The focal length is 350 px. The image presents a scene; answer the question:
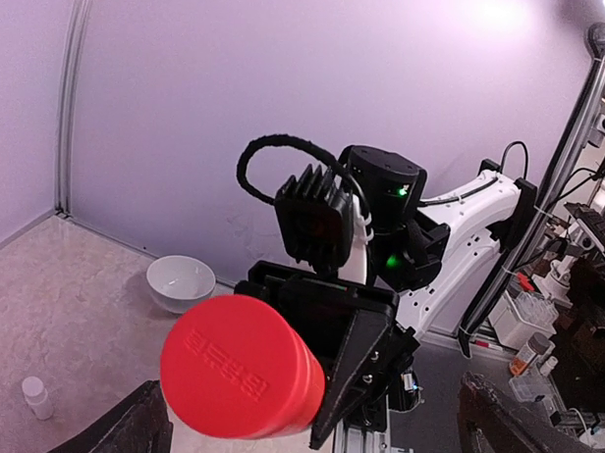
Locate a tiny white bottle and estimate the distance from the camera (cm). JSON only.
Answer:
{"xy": [34, 396], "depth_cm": 28.7}

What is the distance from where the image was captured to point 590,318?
2359 mm

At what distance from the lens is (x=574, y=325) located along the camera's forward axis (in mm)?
2486

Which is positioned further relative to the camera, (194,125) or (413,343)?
(194,125)

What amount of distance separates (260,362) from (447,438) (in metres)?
0.549

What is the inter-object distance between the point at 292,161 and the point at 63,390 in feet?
1.757

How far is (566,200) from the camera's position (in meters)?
0.543

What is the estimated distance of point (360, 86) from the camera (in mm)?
559

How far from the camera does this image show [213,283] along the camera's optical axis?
22.47 inches

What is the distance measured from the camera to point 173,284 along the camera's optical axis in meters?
0.586

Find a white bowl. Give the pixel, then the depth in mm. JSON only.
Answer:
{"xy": [180, 281], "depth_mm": 593}

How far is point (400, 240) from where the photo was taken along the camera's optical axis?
11.02 inches

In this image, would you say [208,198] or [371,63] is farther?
[208,198]

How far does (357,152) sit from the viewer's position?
255mm

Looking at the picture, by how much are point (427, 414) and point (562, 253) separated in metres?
0.466

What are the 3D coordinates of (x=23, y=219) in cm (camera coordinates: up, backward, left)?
(1.8, -60.5, 62.9)

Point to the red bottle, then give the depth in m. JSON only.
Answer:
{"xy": [239, 367], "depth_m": 0.100}

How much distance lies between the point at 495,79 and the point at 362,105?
0.819 feet

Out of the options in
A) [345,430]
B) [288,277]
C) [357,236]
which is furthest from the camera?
[345,430]

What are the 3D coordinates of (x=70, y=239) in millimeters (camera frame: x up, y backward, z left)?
(-27, -624, 494)
